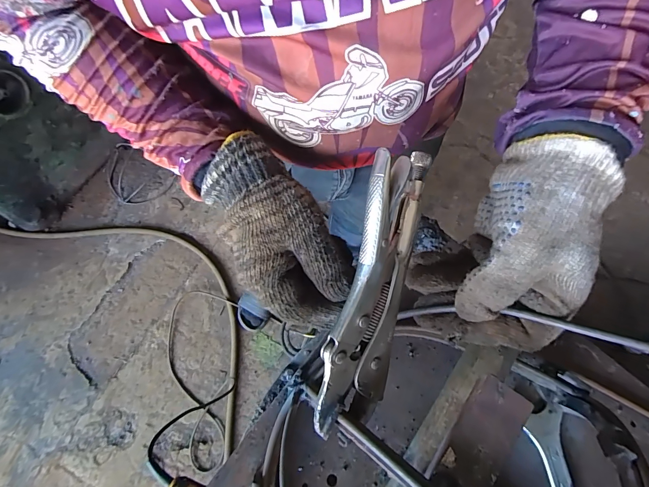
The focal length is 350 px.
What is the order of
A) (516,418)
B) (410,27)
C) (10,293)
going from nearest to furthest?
1. (516,418)
2. (410,27)
3. (10,293)

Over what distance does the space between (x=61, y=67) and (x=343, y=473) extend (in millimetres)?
365

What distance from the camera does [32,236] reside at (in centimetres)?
120.4

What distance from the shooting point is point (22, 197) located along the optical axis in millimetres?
1149

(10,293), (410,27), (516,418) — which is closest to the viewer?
(516,418)

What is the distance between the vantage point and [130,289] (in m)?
1.162

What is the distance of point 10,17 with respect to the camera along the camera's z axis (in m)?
0.228

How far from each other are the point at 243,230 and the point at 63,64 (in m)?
0.174

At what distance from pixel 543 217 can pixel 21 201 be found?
1484 mm

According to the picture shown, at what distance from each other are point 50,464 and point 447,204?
59.45 inches

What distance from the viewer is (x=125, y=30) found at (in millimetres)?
257

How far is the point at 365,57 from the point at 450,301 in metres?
0.172

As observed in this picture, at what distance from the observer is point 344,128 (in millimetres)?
269

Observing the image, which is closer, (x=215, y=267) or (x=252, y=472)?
(x=252, y=472)

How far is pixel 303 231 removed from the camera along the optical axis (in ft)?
0.839

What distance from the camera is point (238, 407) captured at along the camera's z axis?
41.17 inches

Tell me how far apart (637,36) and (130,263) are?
1322mm

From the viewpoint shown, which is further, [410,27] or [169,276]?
[169,276]

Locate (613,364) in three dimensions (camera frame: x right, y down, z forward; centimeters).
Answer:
(25.3, 10.6, 30.3)

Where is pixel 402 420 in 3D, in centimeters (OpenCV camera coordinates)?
(6.3, 14.1, 27.5)

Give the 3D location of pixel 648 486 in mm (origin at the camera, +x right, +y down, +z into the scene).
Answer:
(171, 128, 182)

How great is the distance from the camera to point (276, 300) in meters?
0.259
